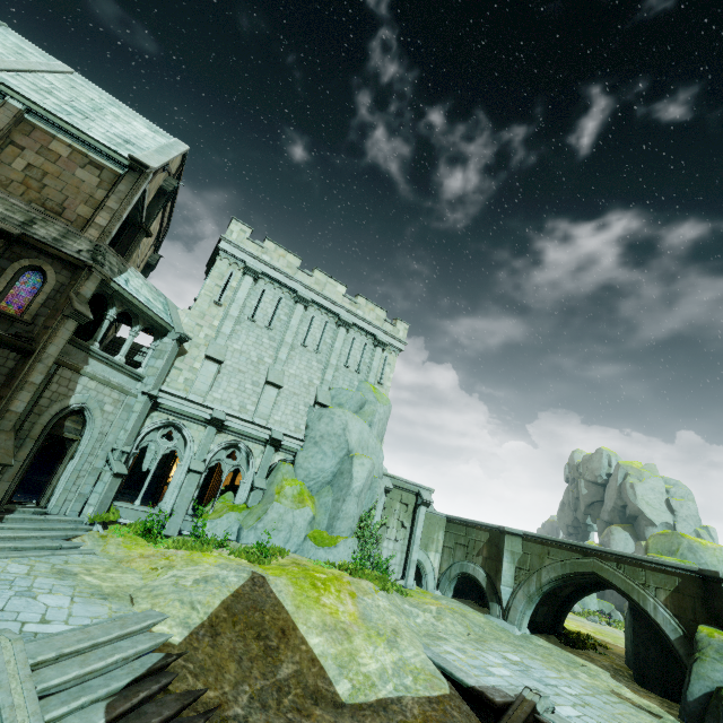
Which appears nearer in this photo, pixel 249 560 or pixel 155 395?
pixel 249 560

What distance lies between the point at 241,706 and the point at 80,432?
1148 cm

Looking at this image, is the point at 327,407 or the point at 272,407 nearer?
the point at 272,407

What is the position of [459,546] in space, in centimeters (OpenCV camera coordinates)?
(645, 1218, 2384)

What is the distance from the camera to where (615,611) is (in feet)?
118

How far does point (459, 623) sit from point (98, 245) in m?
22.6

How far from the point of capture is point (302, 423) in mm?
20844

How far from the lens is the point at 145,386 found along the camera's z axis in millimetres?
16391

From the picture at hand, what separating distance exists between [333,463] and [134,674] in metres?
13.0

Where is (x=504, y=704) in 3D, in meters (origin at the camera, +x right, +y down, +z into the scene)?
(3.86, 9.26, 9.77)

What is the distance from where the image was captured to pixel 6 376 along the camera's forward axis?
38.0ft

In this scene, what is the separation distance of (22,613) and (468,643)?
14.7 metres

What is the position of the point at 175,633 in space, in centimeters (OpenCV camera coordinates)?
(-448, 655, 872)

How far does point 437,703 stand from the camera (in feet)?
32.4

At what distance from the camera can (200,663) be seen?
828 centimetres

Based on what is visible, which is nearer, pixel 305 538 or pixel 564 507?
pixel 305 538

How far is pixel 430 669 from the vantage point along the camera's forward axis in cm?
1115

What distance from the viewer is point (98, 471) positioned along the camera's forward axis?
1495cm

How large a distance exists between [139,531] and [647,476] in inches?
2160

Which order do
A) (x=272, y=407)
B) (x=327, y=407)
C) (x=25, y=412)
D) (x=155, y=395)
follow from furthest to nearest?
(x=327, y=407) → (x=272, y=407) → (x=155, y=395) → (x=25, y=412)

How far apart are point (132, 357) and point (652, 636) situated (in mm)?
31028

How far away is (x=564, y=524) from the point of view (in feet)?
210

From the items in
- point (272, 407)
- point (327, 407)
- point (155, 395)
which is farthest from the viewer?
point (327, 407)
